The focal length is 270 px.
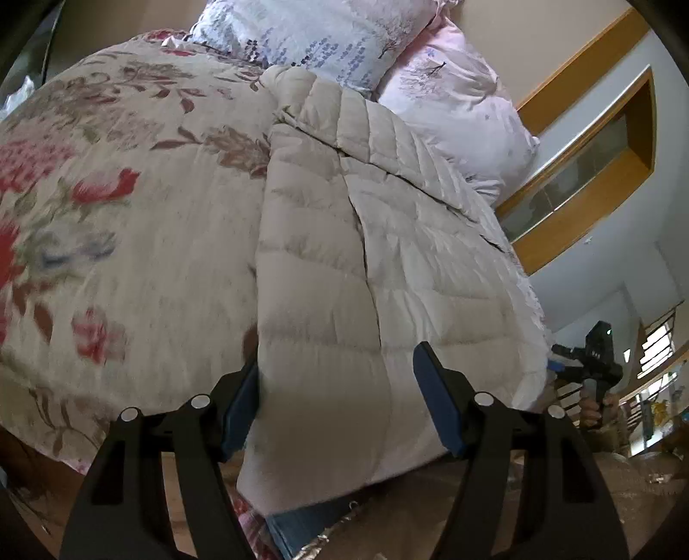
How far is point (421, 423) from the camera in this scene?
0.14 metres

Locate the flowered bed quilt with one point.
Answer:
(107, 215)

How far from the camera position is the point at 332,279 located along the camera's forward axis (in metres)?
0.14

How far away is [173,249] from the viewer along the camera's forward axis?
0.12m

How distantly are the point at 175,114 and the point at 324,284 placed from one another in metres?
0.20

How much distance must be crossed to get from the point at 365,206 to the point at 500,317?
0.608 feet

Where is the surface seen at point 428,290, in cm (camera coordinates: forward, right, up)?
(19.2, 6.4, -0.9)

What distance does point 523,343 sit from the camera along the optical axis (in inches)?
10.74

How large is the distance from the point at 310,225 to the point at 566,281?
8.268ft

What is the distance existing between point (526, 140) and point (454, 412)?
2.778 feet

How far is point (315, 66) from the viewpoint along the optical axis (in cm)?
36.3

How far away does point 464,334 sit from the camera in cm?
19.3

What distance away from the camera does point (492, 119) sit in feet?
1.66

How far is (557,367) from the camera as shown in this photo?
38.5 cm

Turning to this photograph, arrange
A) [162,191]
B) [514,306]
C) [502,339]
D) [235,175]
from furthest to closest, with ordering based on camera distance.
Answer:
1. [514,306]
2. [502,339]
3. [235,175]
4. [162,191]

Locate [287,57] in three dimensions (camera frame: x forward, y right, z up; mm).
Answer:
(337, -97, 391)

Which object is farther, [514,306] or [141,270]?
[514,306]

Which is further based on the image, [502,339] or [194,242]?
[502,339]
